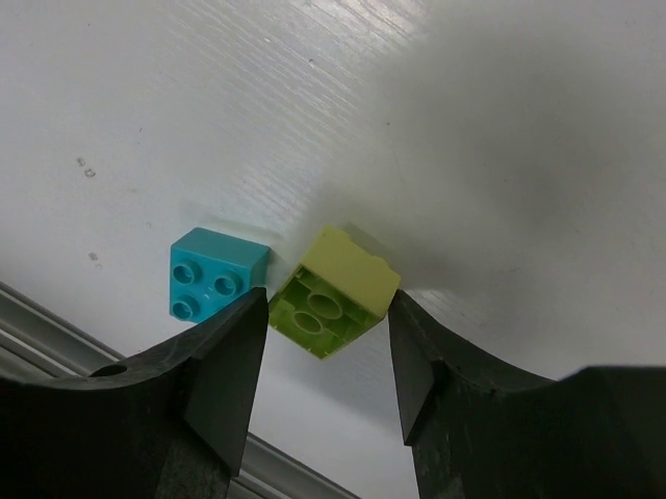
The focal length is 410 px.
<question>depth from camera for the light green brick located at (338, 291)
Give it in meters. Roughly is fine. Use a full sentence.</question>
<answer>The light green brick located at (338, 291) is at a depth of 0.13 m.</answer>
<question>The blue brick located at (213, 273) nearer to the lens than point (80, 331)? (Y/N)</question>
<answer>Y</answer>
<question>Give me the range from the camera to point (273, 174). Give it in meters. Roughly is fine. Use a full sentence.</question>
<answer>Point (273, 174) lies at roughly 0.15 m from the camera.</answer>
